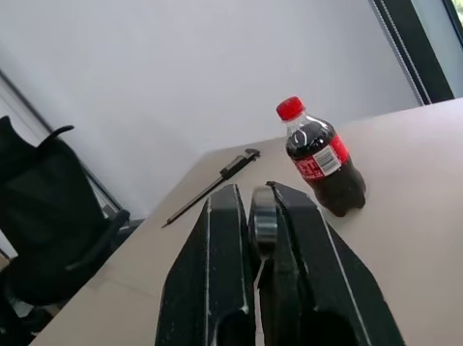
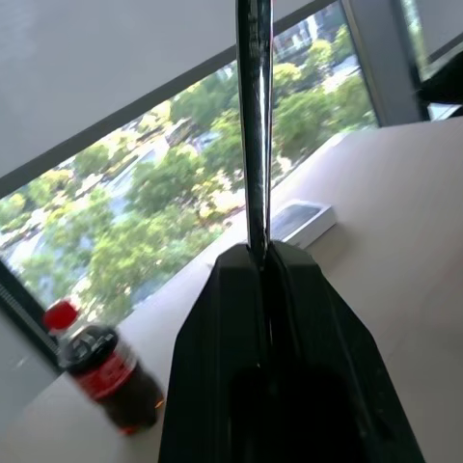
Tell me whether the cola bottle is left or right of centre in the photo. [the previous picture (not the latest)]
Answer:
right
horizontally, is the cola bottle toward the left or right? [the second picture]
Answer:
left
